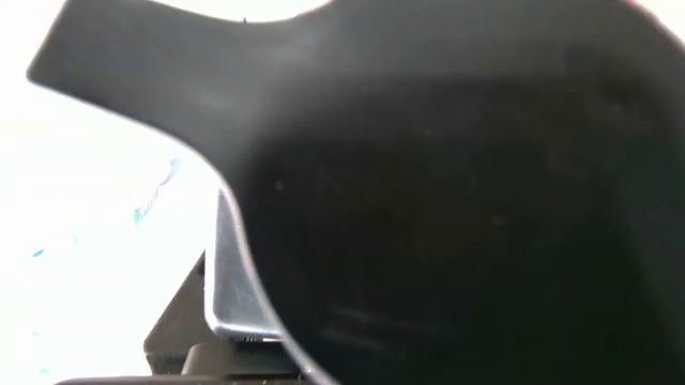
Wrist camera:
Taking depth into account, the spot at (32, 124) and the spot at (17, 150) are 14mm apart.
Measured from the camera, the spot at (32, 124) is 162mm away.
In this image, the depth of the spot at (17, 150) is roughly 161mm.
